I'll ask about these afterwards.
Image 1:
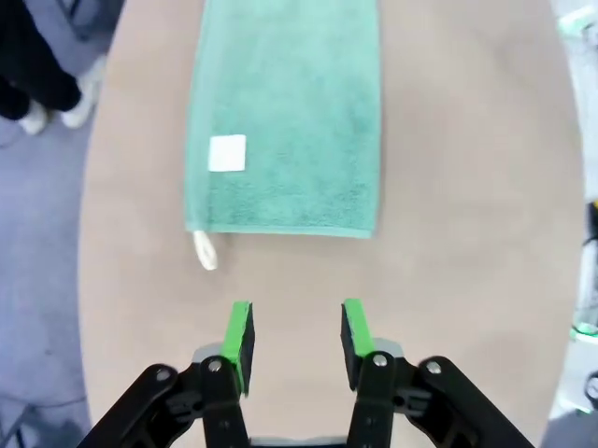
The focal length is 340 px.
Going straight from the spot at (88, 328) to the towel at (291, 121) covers 27.6 cm.
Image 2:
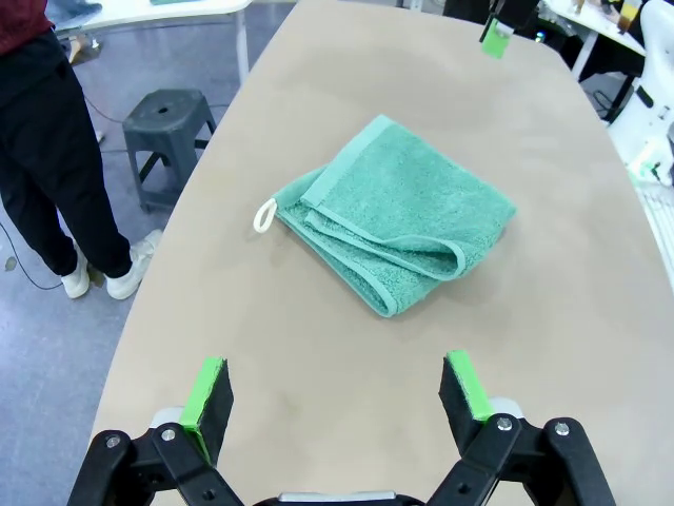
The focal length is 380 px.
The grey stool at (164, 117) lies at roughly 116.3 cm from the camera.
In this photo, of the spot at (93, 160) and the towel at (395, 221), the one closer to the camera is the towel at (395, 221).
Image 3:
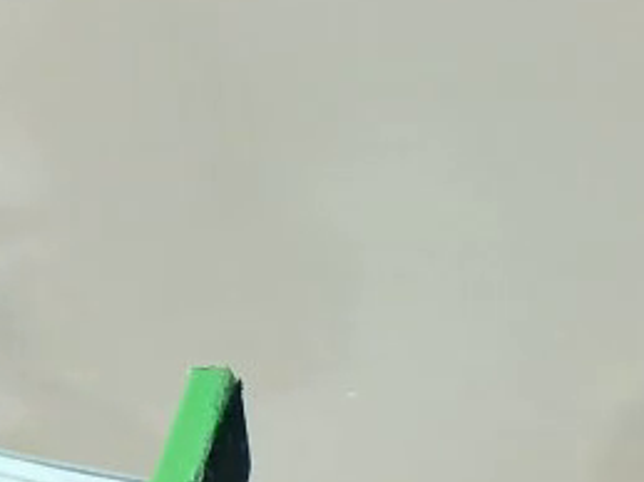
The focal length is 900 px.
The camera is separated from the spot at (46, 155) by 66.3 cm.
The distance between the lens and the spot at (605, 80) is 51.5 cm.
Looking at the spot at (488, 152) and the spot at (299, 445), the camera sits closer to the spot at (488, 152).
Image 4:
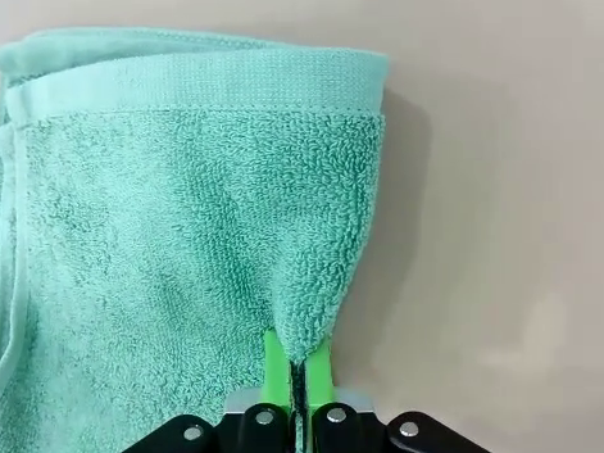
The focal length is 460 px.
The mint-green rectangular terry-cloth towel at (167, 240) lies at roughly 13.9 cm from the camera.
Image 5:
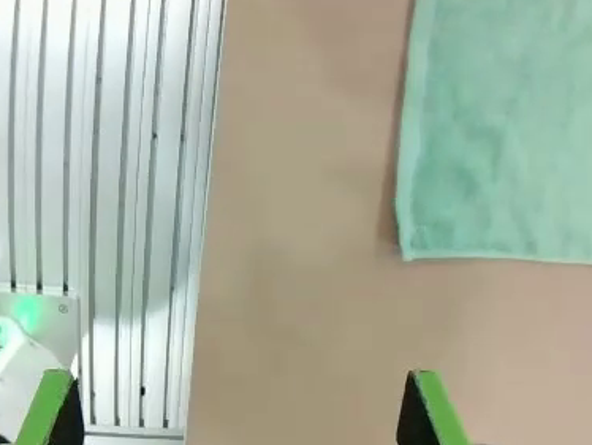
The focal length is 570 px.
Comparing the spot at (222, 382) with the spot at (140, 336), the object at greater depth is the spot at (140, 336).
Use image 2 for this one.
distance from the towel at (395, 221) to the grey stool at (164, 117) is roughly 113.1 cm
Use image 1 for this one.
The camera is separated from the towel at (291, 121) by 29.2 cm.
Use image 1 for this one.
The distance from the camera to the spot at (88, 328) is 27.8 cm.
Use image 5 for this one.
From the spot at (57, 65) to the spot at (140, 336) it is 31.2 cm.
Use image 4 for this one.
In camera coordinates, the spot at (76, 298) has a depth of 15.4 cm.
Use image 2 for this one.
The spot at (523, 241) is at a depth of 36.8 cm.
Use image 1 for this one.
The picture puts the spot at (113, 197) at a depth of 28.1 cm.
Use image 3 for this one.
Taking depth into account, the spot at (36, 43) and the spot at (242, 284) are 23.4 cm apart.
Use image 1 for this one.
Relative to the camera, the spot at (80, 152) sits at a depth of 109.5 cm.
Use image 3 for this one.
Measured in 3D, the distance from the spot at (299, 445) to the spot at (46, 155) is 29.1 cm.
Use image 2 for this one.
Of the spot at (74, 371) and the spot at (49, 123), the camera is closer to the spot at (49, 123).
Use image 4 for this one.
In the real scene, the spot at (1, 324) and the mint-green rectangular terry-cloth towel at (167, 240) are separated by 9.3 cm, point to point.
